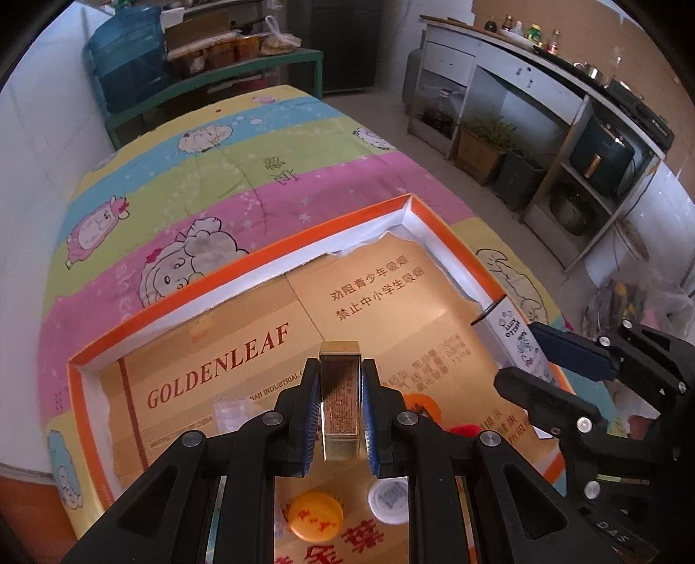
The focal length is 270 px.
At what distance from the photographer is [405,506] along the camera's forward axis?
11.3cm

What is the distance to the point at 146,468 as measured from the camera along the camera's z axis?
4.29 inches

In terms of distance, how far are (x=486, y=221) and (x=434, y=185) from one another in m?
0.90

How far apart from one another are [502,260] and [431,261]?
7.8cm

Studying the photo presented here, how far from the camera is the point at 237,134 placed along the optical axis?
1.009 ft

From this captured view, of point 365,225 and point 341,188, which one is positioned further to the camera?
point 341,188

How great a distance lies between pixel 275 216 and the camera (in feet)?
0.73

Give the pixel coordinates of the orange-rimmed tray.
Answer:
[243, 265]

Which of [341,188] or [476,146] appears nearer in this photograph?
[341,188]

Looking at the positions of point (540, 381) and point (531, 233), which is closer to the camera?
point (540, 381)

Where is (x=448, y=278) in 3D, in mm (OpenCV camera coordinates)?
(80, -14, 191)

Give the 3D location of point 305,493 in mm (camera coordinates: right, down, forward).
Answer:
(-20, 106, 117)

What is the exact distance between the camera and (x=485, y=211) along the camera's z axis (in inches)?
39.71

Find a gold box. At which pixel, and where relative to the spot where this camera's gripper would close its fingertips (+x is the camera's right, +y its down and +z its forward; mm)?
(340, 391), offset (-1, 6, -17)

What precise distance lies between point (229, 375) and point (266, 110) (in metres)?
0.41

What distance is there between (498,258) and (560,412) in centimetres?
16.8

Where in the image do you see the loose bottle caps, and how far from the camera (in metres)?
(316,516), 0.103 metres

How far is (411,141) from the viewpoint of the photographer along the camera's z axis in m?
1.27

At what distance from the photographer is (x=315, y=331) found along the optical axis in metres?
0.17

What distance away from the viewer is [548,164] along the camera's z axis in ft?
2.55
